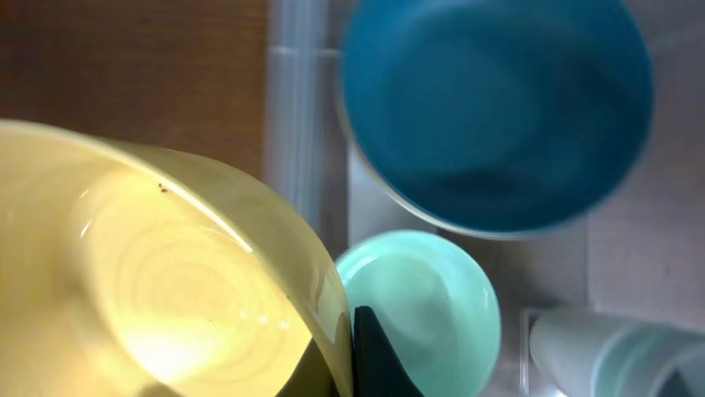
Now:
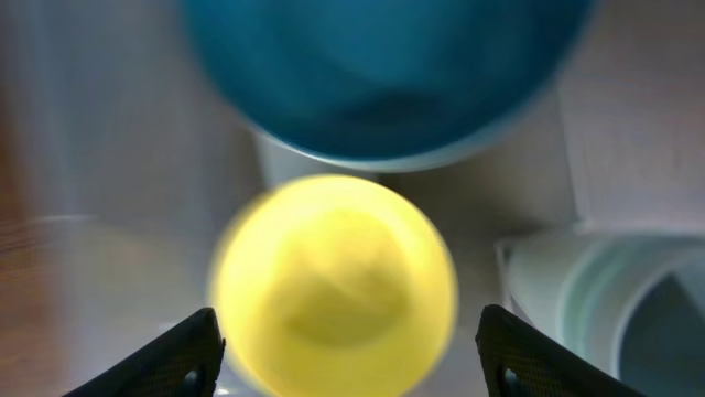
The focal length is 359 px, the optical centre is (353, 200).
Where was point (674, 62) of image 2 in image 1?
[673, 192]
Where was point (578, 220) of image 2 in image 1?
[589, 303]
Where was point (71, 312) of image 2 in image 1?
hidden
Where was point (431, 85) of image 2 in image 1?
[497, 173]
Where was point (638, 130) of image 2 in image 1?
[642, 239]
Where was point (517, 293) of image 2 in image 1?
[542, 355]
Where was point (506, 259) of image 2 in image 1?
[530, 325]
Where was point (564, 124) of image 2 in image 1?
[587, 222]
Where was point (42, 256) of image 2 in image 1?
hidden
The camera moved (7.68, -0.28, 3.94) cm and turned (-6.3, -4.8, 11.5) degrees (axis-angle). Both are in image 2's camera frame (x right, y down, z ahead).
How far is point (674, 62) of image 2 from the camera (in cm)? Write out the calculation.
In image 1: (673, 192)
Lens distortion: small
Corrected for the turn = (673, 192) rotated by (6.3, 4.8, -11.5) degrees = (725, 76)
Shift in x = 725 - 674 = 51 px
Pixels from centre = 725 - 353 = 372 px
Depth = (focal length · move right - pixels from centre · move ahead) / shift = (359 · 7.68 - 372 · 3.94) / 51 = (2757.12 - 1465.68) / 51 = 1291.44 / 51 = 25.3 cm
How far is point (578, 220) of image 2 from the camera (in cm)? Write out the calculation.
In image 1: (589, 303)
Lens distortion: small
Corrected for the turn = (589, 303) rotated by (6.3, 4.8, -11.5) degrees = (643, 213)
Shift in x = 643 - 578 = 65 px
Pixels from centre = 643 - 353 = 290 px
Depth = (focal length · move right - pixels from centre · move ahead) / shift = (359 · 7.68 - 290 · 3.94) / 65 = (2757.12 - 1142.6) / 65 = 1614.52 / 65 = 24.8 cm
